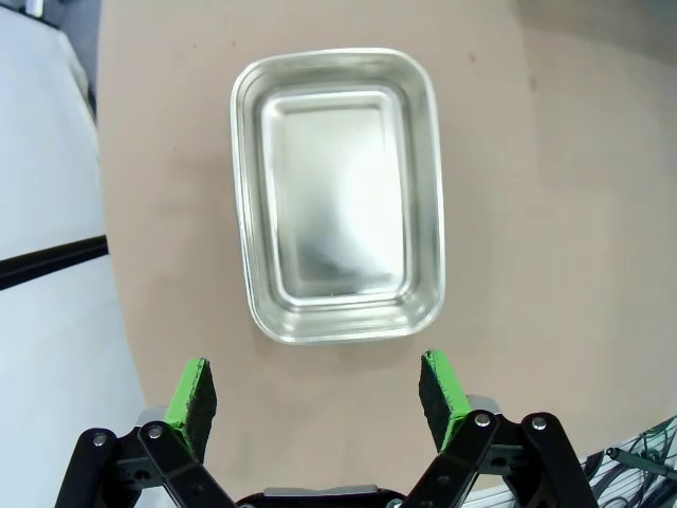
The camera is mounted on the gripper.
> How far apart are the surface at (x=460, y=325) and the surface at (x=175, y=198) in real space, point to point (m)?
The distance from the surface at (x=460, y=325) to the surface at (x=175, y=198) is 0.25 m.
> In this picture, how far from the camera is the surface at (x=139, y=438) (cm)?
The surface at (x=139, y=438) lies at roughly 9 cm from the camera.
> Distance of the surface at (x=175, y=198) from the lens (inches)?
The distance between the lens and the surface at (x=175, y=198) is 11 in.
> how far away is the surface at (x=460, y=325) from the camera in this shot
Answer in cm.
Measured from the camera, the surface at (x=460, y=325) is 30 cm away.
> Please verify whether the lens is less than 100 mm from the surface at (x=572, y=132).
nope
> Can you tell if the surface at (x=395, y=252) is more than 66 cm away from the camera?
nope
